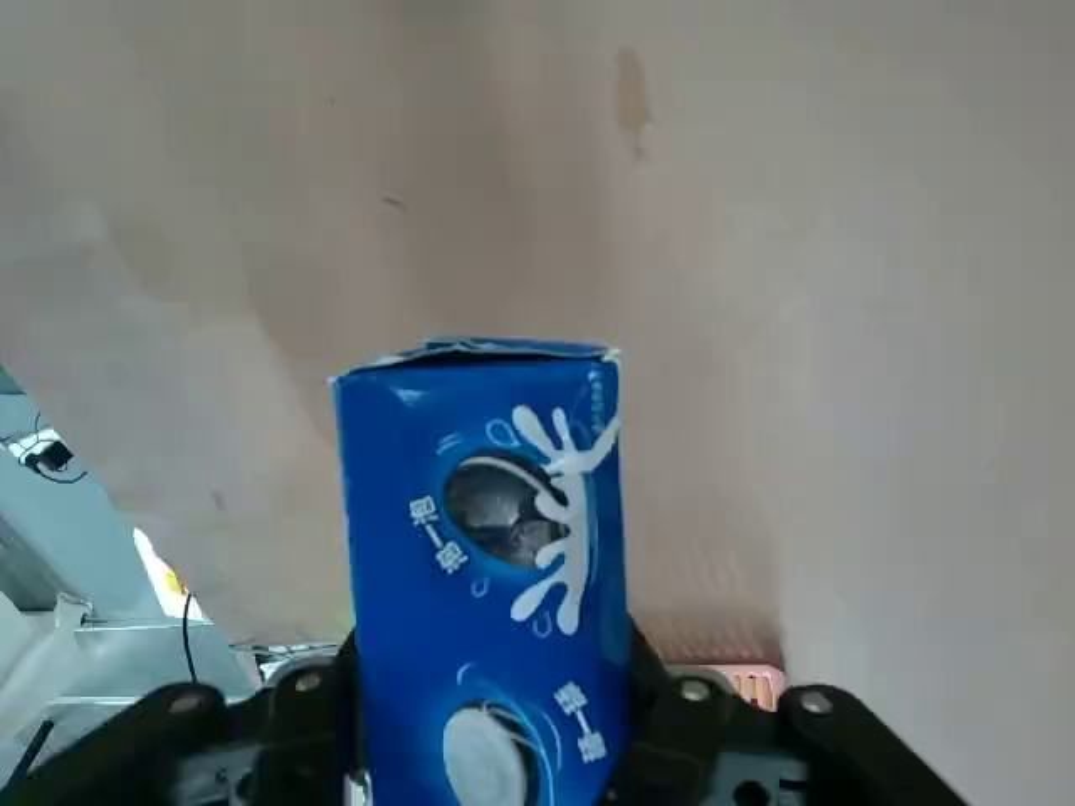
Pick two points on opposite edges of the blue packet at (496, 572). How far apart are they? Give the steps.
Real size: about 4.4 cm
Edge pixels: (353, 579), (623, 567)
Size in pixels = sqrt((623 - 353)^2 + (579 - 567)^2) = 270 px
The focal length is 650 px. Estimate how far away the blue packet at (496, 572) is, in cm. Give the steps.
Depth = focal length * real size / size in pixels = 650 * 4.4 / 270 = 10.6 cm
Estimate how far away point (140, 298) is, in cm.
63.3
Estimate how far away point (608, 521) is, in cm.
10.3
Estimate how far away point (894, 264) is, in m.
0.495
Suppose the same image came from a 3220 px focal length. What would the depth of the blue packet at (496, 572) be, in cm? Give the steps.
Depth = focal length * real size / size in pixels = 3220 * 4.4 / 270 = 52.5 cm
